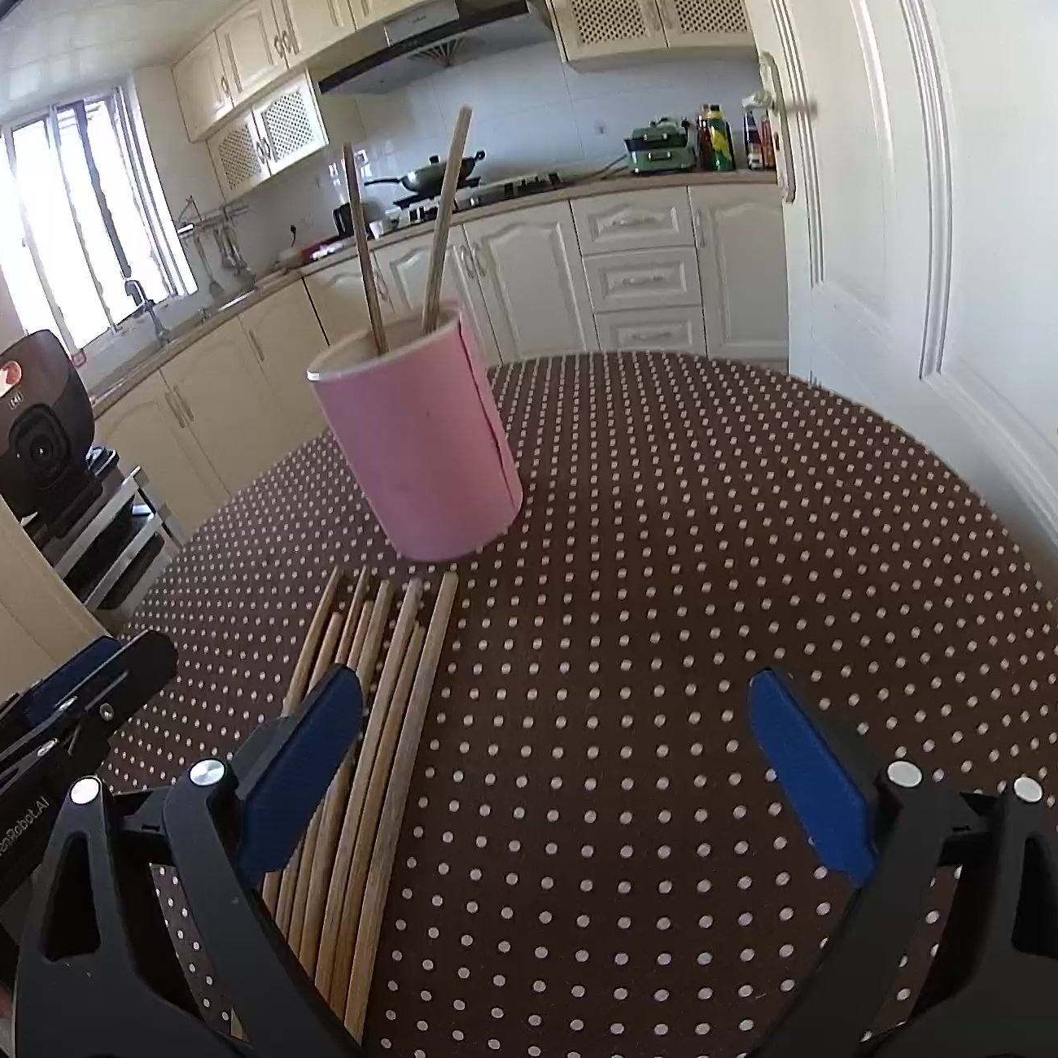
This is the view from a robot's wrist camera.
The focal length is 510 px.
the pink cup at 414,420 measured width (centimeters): 7.5
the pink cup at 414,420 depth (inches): 8.1
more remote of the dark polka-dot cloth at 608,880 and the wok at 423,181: wok
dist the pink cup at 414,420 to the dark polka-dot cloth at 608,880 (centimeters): 19.0
